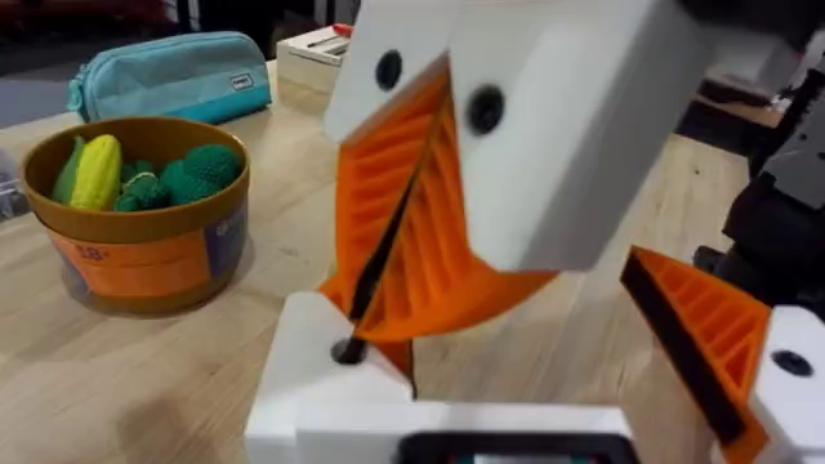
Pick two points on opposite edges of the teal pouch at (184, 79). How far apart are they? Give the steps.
Real size ≈ 22.3 cm
Edges: (68, 89), (266, 73)
Size in pixels = sqrt((266 - 68)^2 + (89 - 73)^2) = 199 px
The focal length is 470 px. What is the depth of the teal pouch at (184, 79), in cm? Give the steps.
Distance = focal length * real size / size in pixels = 470 * 22.3 / 199 = 52.7 cm
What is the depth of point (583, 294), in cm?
44.4
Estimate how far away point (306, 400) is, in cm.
10.4
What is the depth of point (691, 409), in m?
0.355
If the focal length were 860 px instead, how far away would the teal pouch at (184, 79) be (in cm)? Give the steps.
Distance = focal length * real size / size in pixels = 860 * 22.3 / 199 = 96.4 cm
